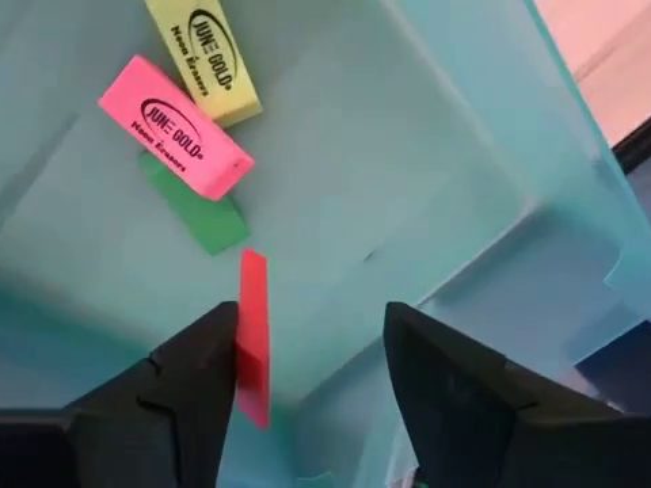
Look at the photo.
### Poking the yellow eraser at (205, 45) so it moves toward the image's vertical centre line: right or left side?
left

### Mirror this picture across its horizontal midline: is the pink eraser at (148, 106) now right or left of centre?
left

